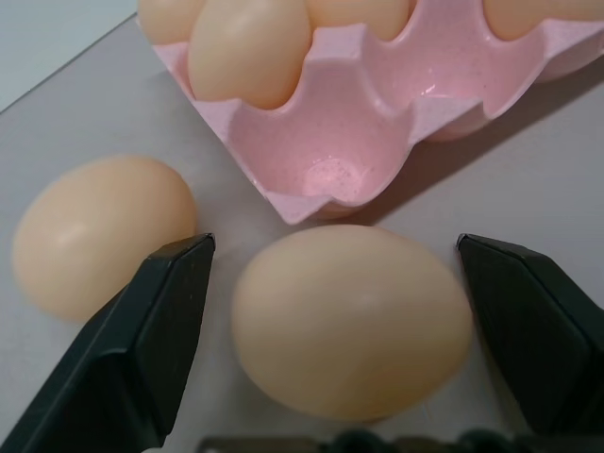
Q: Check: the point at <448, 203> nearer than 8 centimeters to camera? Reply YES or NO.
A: NO
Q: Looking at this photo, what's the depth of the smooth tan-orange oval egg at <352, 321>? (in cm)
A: That's 6.8 centimeters.
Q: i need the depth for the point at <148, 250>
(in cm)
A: Somewhere near 9.0 centimeters.
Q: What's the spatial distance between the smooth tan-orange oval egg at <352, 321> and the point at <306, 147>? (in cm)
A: Roughly 5.9 centimeters in a straight line.
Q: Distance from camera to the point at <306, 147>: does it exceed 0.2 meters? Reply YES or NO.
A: NO
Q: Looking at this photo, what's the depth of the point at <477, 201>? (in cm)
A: The camera is 10.9 centimeters from the point at <477, 201>.
